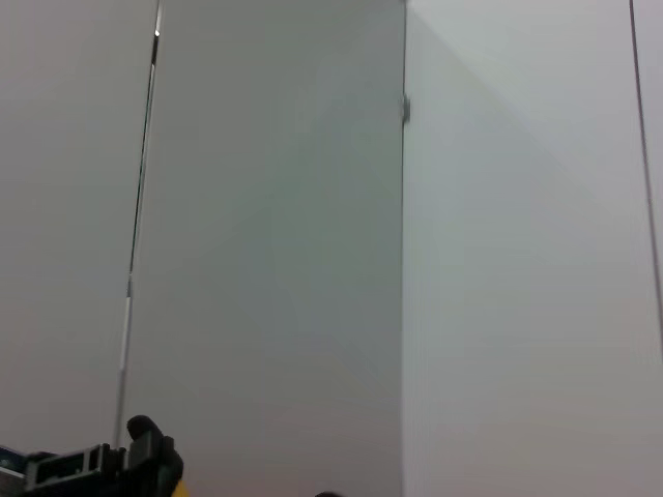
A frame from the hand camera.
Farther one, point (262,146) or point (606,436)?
Point (262,146)
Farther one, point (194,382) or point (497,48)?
Point (497,48)
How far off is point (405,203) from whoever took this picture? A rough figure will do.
Approx. 95 centimeters
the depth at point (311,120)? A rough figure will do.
Approx. 89 centimeters
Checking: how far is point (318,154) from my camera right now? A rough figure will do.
Approx. 89 centimeters
